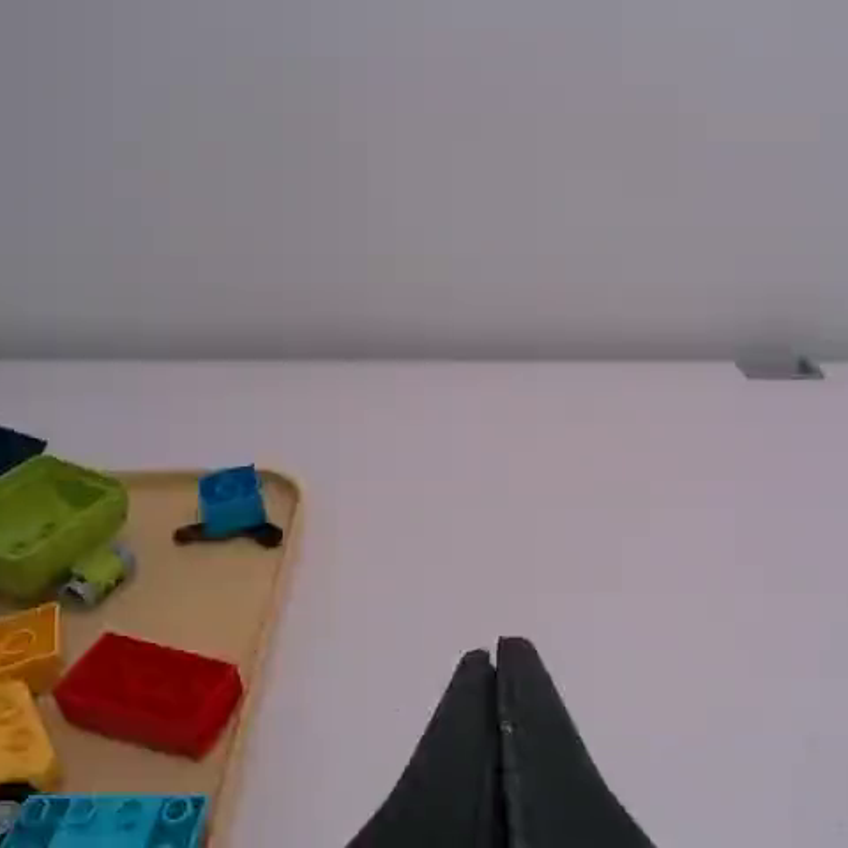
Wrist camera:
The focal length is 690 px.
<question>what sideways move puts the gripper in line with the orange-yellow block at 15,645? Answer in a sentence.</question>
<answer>To line the gripper up with the orange-yellow block at 15,645, it needs to move 209 millimetres to the left.</answer>
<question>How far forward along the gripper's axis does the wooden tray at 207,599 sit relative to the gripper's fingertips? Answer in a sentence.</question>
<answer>In the pointing direction, the distance still to close between the jaws and the wooden tray at 207,599 is 201 millimetres.</answer>
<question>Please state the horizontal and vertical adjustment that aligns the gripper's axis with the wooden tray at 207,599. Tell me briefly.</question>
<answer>Go 144 millimetres to the left and 154 millimetres down.</answer>
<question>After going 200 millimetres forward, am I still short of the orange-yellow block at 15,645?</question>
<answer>Nope.</answer>
